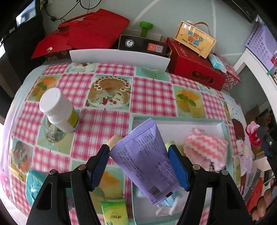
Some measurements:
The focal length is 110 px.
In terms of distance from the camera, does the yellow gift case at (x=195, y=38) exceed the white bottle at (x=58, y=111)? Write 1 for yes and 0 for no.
1

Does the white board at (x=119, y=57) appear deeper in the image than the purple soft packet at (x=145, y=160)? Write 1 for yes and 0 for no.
1

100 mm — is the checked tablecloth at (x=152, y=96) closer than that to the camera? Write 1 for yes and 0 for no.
0

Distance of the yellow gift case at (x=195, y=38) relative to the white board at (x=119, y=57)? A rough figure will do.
It comes to 392 mm.

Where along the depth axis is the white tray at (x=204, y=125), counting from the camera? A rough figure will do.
I'd estimate 268 mm.

